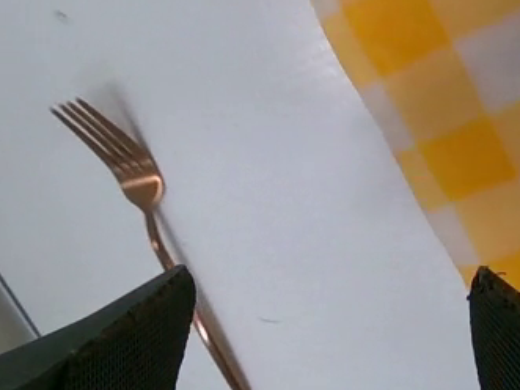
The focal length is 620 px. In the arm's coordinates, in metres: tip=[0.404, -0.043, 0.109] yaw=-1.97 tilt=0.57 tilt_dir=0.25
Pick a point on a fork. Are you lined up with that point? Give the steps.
Fork: at (140, 183)
Where the gripper would land: (430, 151)
Gap right in the picture ~ -0.138 m
Gap up in the picture ~ -0.035 m
Picture right, in the arm's axes = (cos(yaw), sin(yaw)) = (cos(-1.97), sin(-1.97)) = (-0.389, -0.921)
Picture up, in the arm's axes = (-sin(yaw), cos(yaw)) = (0.921, -0.389)
Move = gap right * picture right + gap up * picture up = -0.138 * (-0.389, -0.921) + (-0.035) * (0.921, -0.389) = (0.021, 0.141) m
Target = tip + move = (0.404, -0.043) + (0.021, 0.141) = (0.425, 0.098) m
Length of the move = sqrt(0.021**2 + 0.141**2) = 0.143 m
Lined up (within 0.02 m)? 0.143 >= 0.02, so no
